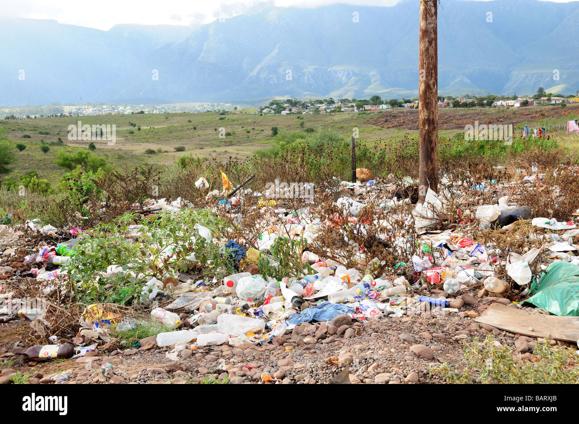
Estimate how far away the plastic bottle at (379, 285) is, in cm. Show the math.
Edge pixels: (371, 287), (389, 281)
Physical span ~ 16.2 cm
Span in the image = sqrt((389 - 371)**2 + (287 - 281)**2) = 19 px
Focal length ~ 400 px
Distance = focal length * physical span / span in the image = 400 * 16.2 / 19 = 341.1 cm
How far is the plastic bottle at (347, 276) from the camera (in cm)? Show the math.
Edge pixels: (335, 280), (359, 275)
Physical span ~ 22.8 cm
Span in the image = sqrt((359 - 335)**2 + (280 - 275)**2) = 25 px
Distance = focal length * physical span / span in the image = 400 * 22.8 / 25 = 364.8 cm
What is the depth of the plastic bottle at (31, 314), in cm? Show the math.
Edge pixels: (17, 313), (45, 311)
Physical span ~ 23.8 cm
Span in the image = sqrt((45 - 17)**2 + (313 - 311)**2) = 28 px
Distance = focal length * physical span / span in the image = 400 * 23.8 / 28 = 340.0 cm
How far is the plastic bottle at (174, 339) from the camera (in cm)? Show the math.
Edge pixels: (156, 340), (197, 335)
Physical span ~ 28.9 cm
Span in the image = sqrt((197 - 156)**2 + (340 - 335)**2) = 41 px
Distance = focal length * physical span / span in the image = 400 * 28.9 / 41 = 282.0 cm
